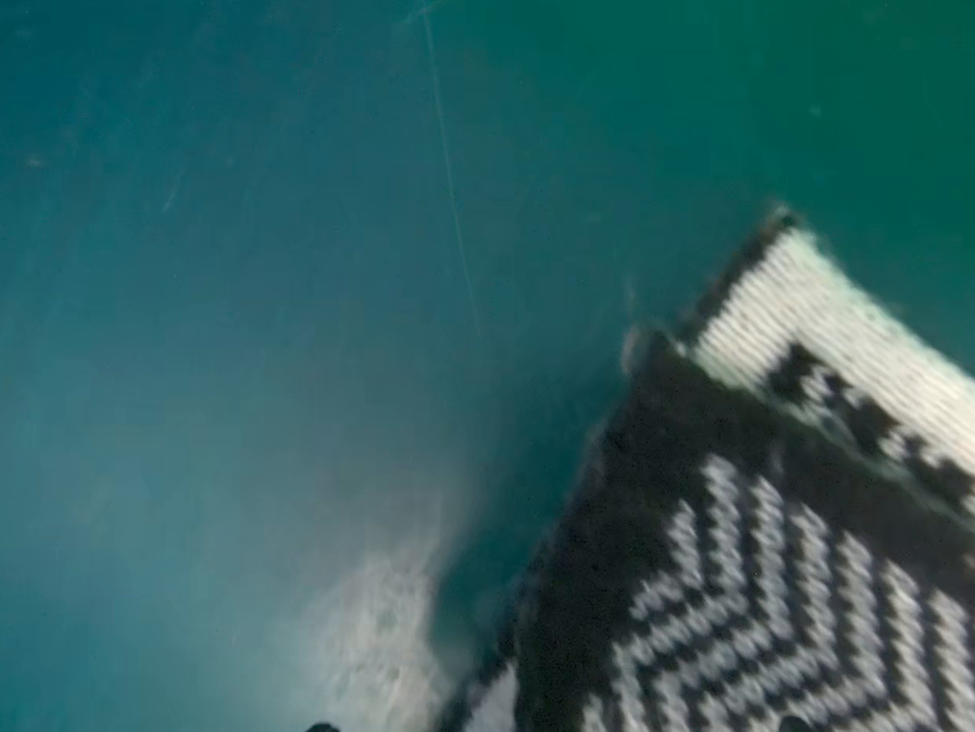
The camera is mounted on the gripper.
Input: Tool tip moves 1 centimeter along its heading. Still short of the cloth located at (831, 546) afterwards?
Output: Yes.
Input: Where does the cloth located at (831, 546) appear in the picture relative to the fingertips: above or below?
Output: Above.
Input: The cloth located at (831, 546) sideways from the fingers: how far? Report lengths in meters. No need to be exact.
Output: 0.06 meters right.
